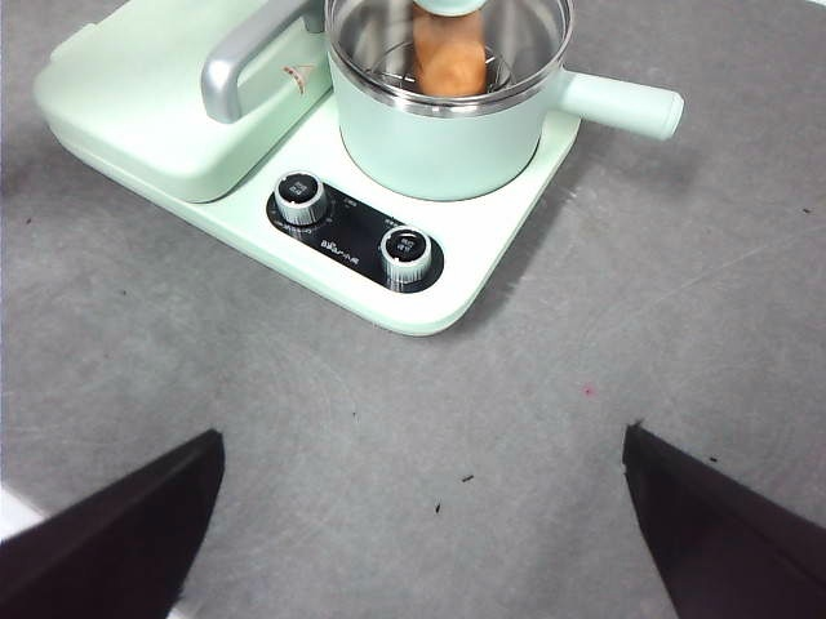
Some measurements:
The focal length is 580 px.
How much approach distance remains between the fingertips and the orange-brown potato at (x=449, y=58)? Still 30.5 cm.
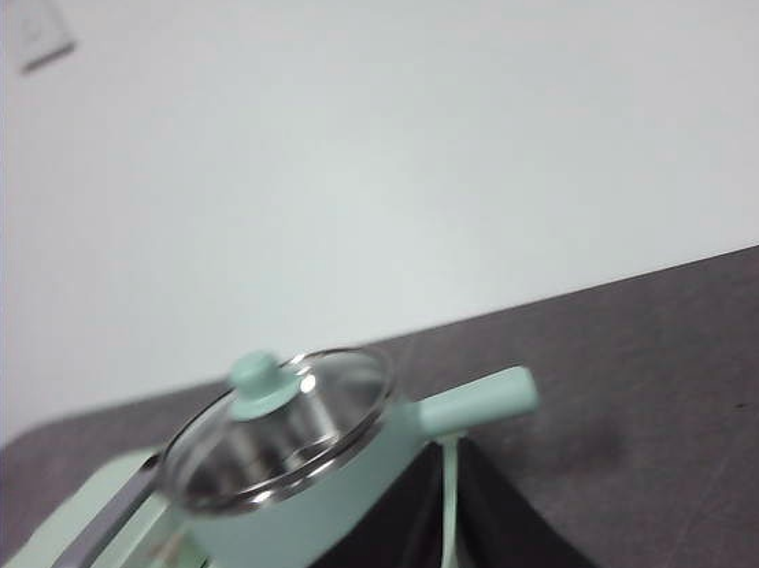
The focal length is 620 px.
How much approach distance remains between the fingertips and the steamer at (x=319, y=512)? Still 17.2 cm.
